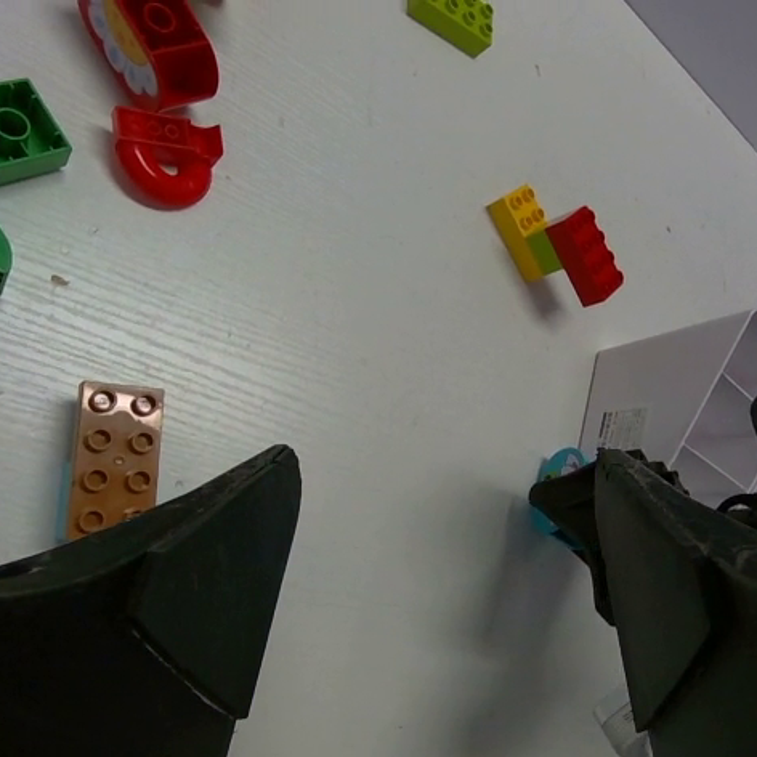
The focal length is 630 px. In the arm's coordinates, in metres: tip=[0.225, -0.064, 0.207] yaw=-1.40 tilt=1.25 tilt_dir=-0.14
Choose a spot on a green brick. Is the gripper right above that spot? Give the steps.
Green brick: pixel (18, 143)
Spot straight below the gripper: (171, 500)
Offset right in the image ≈ -0.084 m
Offset up in the image ≈ 0.139 m
Image right, in the arm's axes = (cos(yaw), sin(yaw)) = (cos(-1.40), sin(-1.40)) = (0.170, -0.985)
Image up, in the arm's axes = (-sin(yaw), cos(yaw)) = (0.985, 0.170)
Move = offset right × image right + offset up × image up = -0.084 × (0.170, -0.985) + 0.139 × (0.985, 0.170) = (0.123, 0.106) m
New position = tip + move = (0.225, -0.064) + (0.123, 0.106) = (0.348, 0.042) m
Distance to move = √(0.123² + 0.106²) = 0.162 m
Lined up (within 0.02 m)? 0.162 ≥ 0.02, so no
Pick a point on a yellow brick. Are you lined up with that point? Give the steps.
Yellow brick: pixel (517, 215)
Spot straight below the gripper: (171, 500)
Offset right in the image ≈ 0.204 m
Offset up in the image ≈ 0.210 m
Image right, in the arm's axes = (cos(yaw), sin(yaw)) = (cos(-1.40), sin(-1.40)) = (0.170, -0.985)
Image up, in the arm's axes = (-sin(yaw), cos(yaw)) = (0.985, 0.170)
Move = offset right × image right + offset up × image up = 0.204 × (0.170, -0.985) + 0.210 × (0.985, 0.170) = (0.242, -0.165) m
New position = tip + move = (0.225, -0.064) + (0.242, -0.165) = (0.467, -0.229) m
Distance to move = √(0.242² + (-0.165)²) = 0.293 m
Lined up (within 0.02 m)? 0.293 ≥ 0.02, so no
